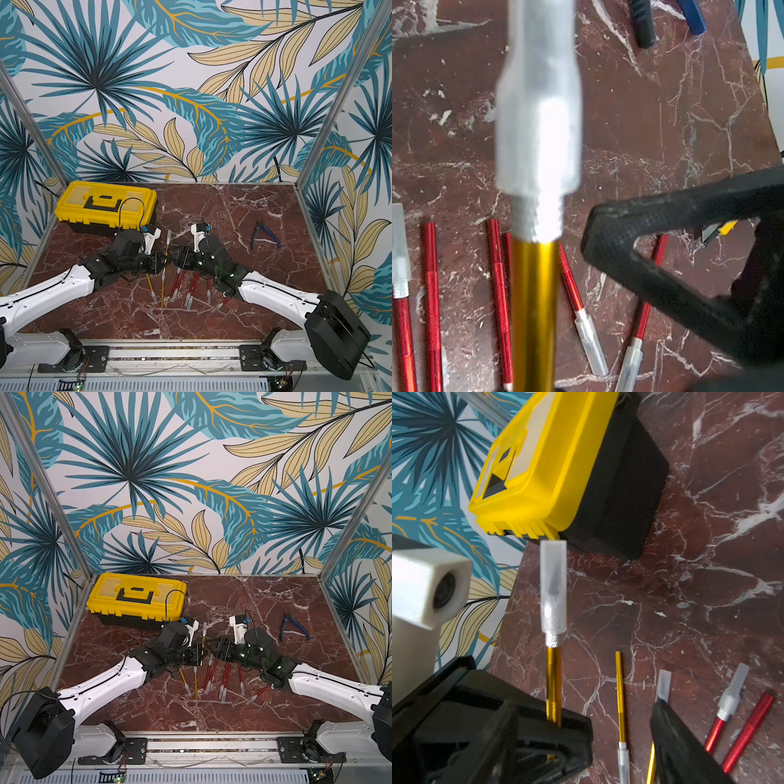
[INFO] the spot at pixel (610, 345) distance from viewpoint: 31.4 cm
[INFO] the spot at pixel (409, 368)-the spot at pixel (607, 184) closer to camera: the spot at pixel (409, 368)
[INFO] the spot at pixel (417, 224)/the spot at pixel (705, 317) closer to camera: the spot at pixel (705, 317)
[INFO] the spot at pixel (452, 322) z-depth: 22.5 cm
[INFO] camera-to-spot at pixel (443, 202) distance: 23.1 cm
[INFO] the spot at pixel (443, 202) → the spot at pixel (610, 345) length: 16.9 cm
[INFO] 3D distance between the spot at pixel (417, 224) and the spot at pixel (705, 317): 16.3 cm
